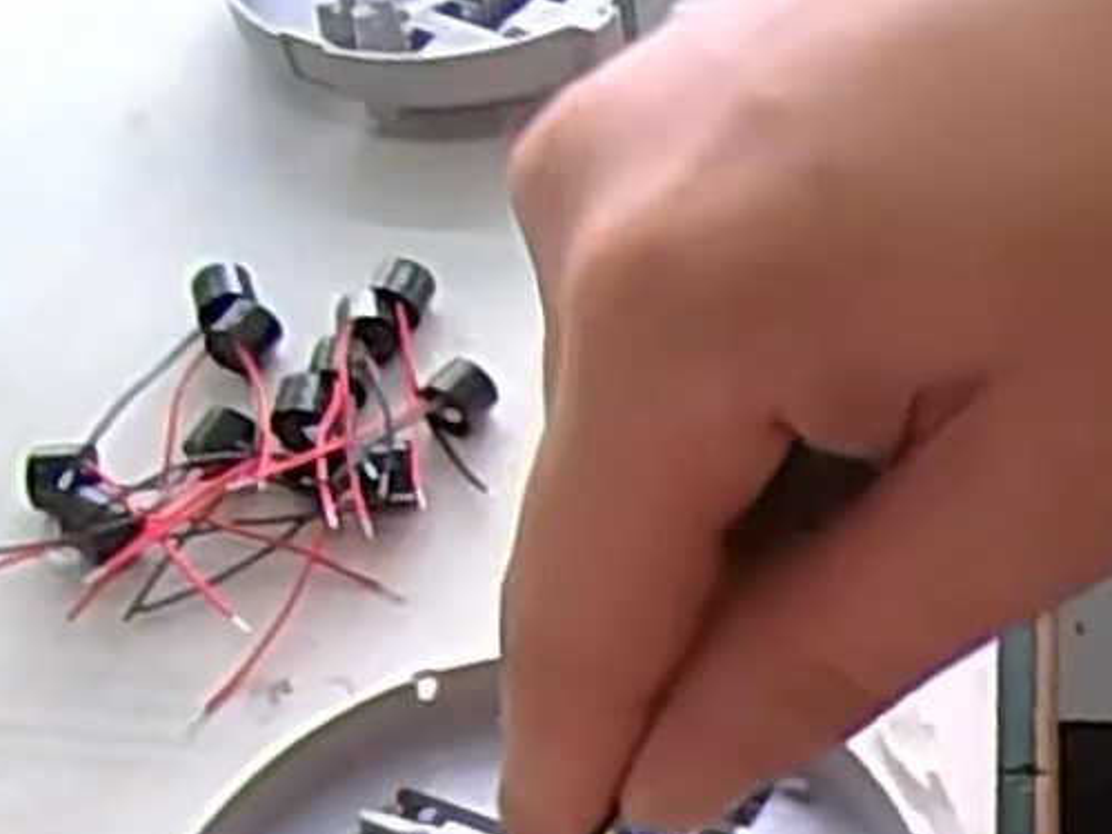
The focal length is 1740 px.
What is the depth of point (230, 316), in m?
0.326
